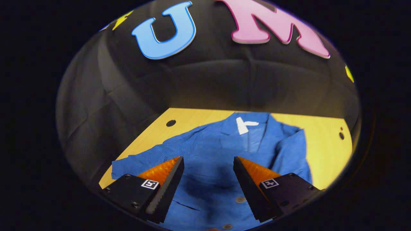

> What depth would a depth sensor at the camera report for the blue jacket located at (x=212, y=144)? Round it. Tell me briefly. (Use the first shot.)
Close to 32 centimeters.
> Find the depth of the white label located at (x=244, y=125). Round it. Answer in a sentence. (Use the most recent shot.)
It's about 37 centimeters away.
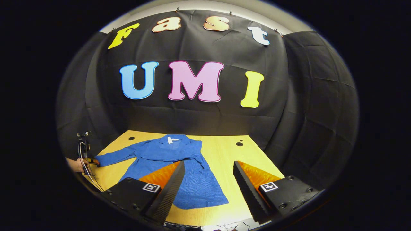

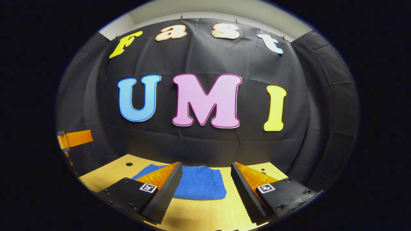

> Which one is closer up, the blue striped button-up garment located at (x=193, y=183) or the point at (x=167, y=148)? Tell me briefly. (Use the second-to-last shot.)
The blue striped button-up garment located at (x=193, y=183).
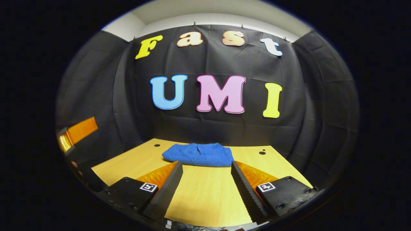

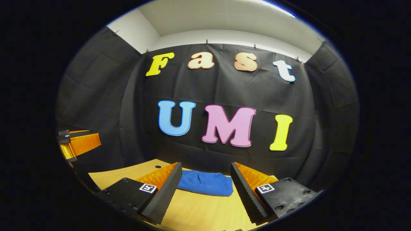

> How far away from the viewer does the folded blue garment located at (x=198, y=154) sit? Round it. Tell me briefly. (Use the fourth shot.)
Approximately 67 centimeters.
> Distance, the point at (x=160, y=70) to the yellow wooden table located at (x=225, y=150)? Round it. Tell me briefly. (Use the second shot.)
roughly 77 centimeters
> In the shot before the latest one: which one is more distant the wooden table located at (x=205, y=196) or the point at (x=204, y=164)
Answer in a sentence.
The point at (x=204, y=164) is the farther one.
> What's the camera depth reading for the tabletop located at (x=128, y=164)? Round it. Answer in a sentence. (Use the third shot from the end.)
The depth is 48 centimeters.
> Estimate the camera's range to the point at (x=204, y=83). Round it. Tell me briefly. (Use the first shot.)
40 centimeters, roughly.
